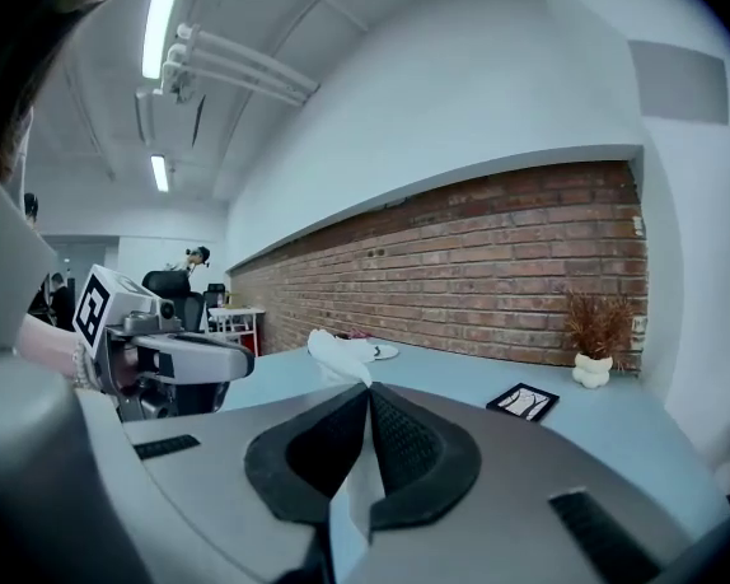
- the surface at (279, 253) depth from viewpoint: 1.9 meters.
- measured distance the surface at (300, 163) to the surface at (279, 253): 0.9 meters.
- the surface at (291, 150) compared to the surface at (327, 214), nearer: The surface at (327, 214).
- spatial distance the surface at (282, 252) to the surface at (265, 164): 1.3 meters.
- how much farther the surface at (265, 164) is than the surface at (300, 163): 0.7 meters.
